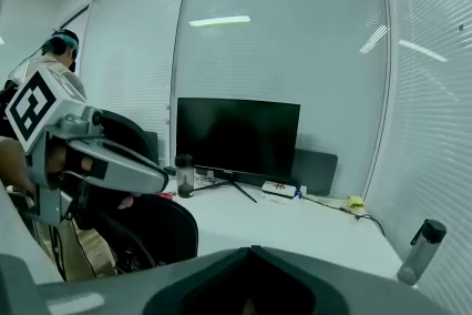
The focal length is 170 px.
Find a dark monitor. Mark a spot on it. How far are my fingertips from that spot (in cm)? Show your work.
Where the fingertips would meet: at (239, 244), depth: about 10.7 cm
Dark monitor: at (238, 136), depth: about 77.8 cm
Forward = object depth - fingertip depth = 77.8 - 10.7 = 67.1 cm
Right of the fingertips: about -4.6 cm
Down from the fingertips: about -19.0 cm
Total distance = sqrt(forward^2 + right^2 + down^2) = sqrt(67.1^2 + (-4.6)^2 + (-19.0)^2) = 69.9 cm
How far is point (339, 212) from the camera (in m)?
0.735
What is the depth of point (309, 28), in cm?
72.6
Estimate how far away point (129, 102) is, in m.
1.018
